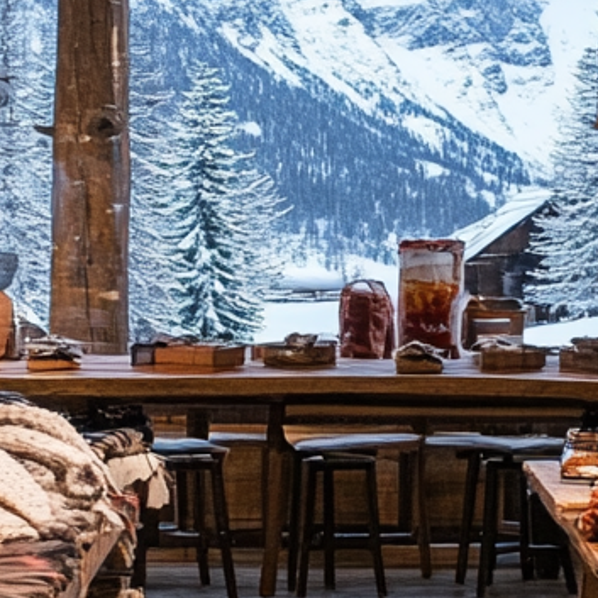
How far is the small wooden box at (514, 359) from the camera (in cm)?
725.8
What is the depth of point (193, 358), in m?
7.188
